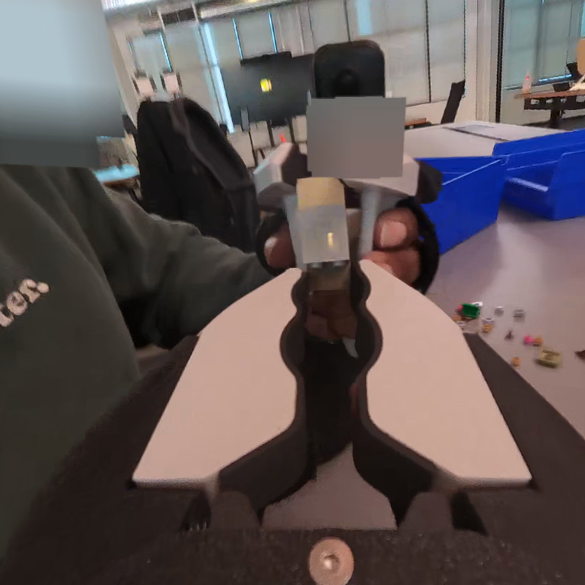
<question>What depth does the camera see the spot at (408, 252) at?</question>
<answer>Measured from the camera, the spot at (408, 252) is 0.200 m away.</answer>
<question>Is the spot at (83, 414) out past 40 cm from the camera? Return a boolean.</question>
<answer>false</answer>
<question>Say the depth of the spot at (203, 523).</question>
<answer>The distance from the camera to the spot at (203, 523) is 0.064 m.</answer>
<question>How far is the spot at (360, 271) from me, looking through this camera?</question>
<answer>The spot at (360, 271) appears at a camera distance of 0.118 m.</answer>
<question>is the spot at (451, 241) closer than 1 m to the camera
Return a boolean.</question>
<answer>true</answer>
